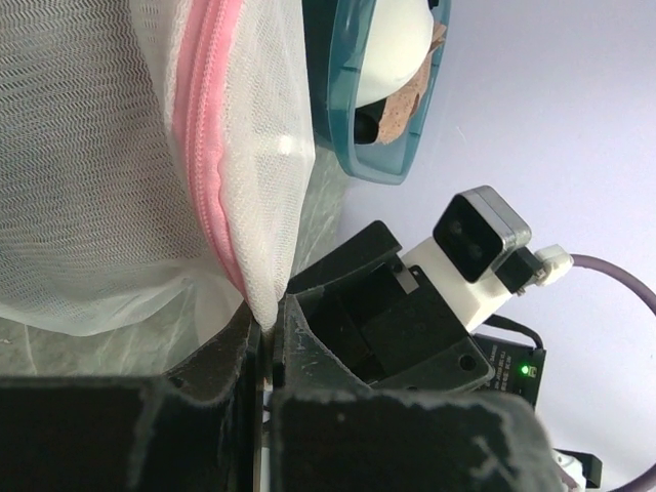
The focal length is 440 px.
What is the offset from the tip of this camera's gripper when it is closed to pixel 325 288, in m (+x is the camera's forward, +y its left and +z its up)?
(0.100, -0.016, -0.005)

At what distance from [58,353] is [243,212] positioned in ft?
0.66

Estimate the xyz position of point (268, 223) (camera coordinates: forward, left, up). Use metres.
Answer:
(0.120, 0.017, 0.006)

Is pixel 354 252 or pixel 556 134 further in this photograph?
pixel 556 134

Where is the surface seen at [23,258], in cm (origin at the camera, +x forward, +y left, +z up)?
(12.4, 9.1, -0.4)

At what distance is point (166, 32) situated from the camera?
90mm

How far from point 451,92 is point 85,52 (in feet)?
2.04

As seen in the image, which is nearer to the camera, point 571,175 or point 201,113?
point 201,113

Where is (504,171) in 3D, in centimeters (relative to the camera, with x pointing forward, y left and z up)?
(65.0, -25.0, 10.6)

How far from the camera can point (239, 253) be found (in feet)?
0.35

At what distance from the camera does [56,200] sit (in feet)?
0.38

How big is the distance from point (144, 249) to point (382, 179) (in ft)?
1.33

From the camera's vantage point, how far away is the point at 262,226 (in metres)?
0.12

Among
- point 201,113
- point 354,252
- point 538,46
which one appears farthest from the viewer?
point 538,46

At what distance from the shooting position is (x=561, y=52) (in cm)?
60.1

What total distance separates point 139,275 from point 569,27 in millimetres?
659

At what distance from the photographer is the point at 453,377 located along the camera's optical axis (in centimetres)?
22.6

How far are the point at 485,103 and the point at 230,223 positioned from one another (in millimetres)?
623

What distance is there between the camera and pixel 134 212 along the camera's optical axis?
119 mm

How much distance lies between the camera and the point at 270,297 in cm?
11.6

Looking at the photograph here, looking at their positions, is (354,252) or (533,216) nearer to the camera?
(354,252)

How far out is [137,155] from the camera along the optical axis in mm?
113

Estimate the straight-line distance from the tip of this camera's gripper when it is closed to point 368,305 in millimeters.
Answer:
120

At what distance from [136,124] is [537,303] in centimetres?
67.3

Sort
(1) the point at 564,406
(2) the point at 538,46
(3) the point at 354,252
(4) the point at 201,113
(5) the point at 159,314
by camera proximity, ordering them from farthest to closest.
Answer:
1. (1) the point at 564,406
2. (2) the point at 538,46
3. (5) the point at 159,314
4. (3) the point at 354,252
5. (4) the point at 201,113

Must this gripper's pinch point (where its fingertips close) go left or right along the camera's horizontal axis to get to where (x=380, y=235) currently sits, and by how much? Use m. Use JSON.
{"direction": "right", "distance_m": 0.048}

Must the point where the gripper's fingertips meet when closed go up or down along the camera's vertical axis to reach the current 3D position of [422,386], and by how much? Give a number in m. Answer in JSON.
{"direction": "down", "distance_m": 0.052}
